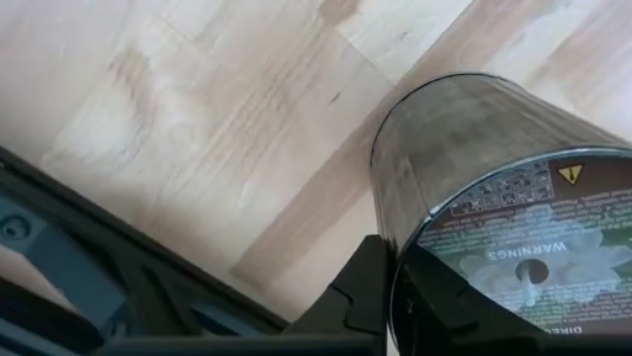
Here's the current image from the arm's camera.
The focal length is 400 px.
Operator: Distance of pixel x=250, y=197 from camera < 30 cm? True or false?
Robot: true
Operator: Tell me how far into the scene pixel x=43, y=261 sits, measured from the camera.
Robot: 16.8 cm
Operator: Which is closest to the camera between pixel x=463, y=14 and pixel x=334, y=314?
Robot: pixel x=334, y=314
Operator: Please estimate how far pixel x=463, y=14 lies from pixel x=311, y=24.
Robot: 7.0 cm
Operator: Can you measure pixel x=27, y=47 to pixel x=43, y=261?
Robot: 8.6 cm
